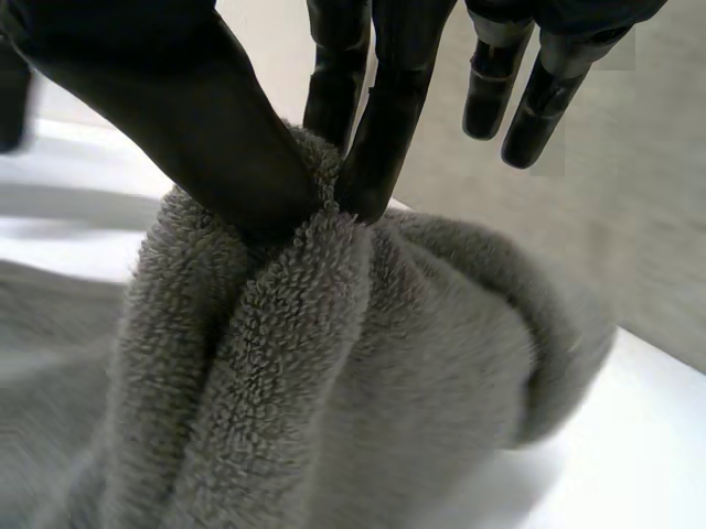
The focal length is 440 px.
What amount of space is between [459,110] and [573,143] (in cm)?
23.0

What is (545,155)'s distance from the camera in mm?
710

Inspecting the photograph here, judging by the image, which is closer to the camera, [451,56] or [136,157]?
[136,157]

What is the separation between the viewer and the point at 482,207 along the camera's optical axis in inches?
31.34

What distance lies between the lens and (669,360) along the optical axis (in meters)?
0.572

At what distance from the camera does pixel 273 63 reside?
0.818 metres

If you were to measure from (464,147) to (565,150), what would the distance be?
187mm

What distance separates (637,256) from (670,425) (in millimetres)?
278

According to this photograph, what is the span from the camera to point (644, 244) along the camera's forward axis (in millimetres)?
612

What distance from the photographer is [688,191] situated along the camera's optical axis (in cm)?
57.4

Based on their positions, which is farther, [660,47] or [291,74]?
[291,74]

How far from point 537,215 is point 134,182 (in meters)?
0.603

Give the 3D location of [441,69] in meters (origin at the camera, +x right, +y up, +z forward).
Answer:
(0.183, 0.379, 0.857)

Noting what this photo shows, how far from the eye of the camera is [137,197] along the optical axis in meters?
0.453

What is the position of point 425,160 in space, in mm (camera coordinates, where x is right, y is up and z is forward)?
(155, 205, 888)

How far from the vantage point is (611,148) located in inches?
25.21

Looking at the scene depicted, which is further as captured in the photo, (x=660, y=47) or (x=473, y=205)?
(x=473, y=205)
